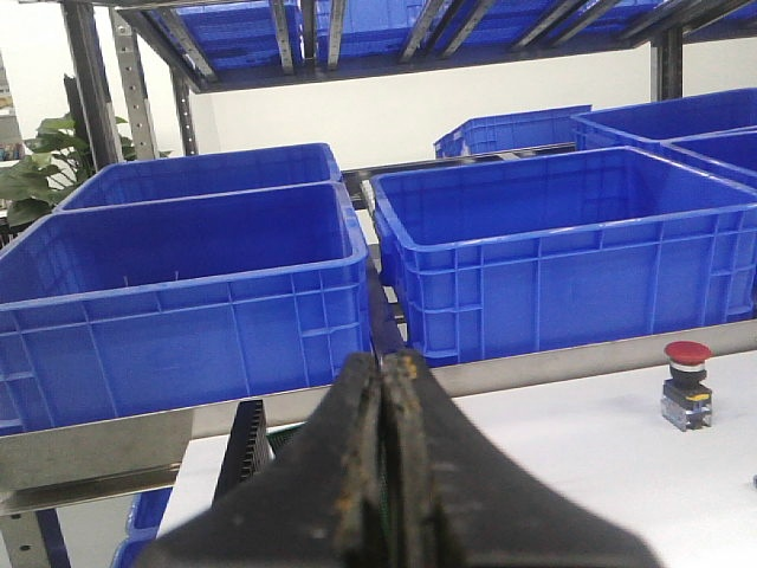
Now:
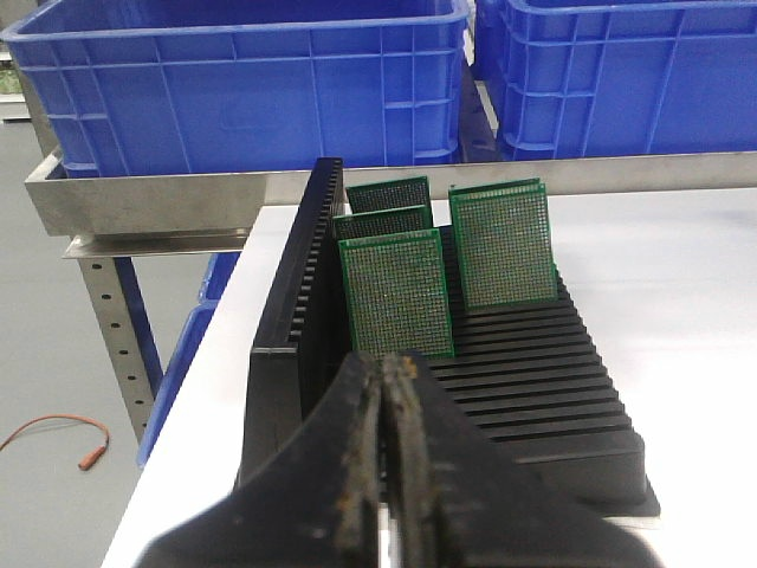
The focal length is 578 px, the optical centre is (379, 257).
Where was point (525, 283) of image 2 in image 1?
hidden
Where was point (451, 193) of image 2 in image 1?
hidden
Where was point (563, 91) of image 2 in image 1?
[455, 307]
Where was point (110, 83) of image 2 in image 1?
[39, 344]
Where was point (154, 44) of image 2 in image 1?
[83, 306]
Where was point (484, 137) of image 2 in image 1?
[396, 346]
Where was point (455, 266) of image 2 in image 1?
hidden
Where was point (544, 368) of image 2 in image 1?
out of view
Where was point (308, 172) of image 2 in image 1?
[234, 403]
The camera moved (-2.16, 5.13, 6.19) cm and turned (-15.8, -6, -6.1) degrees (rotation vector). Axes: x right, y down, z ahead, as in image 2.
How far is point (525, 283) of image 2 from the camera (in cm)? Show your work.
Match in image 1: hidden, so can't triangulate
Depth by eye ≈ 37.9 cm
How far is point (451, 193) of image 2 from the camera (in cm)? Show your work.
Match in image 1: hidden, so can't triangulate
Depth by eye ≈ 37.6 cm
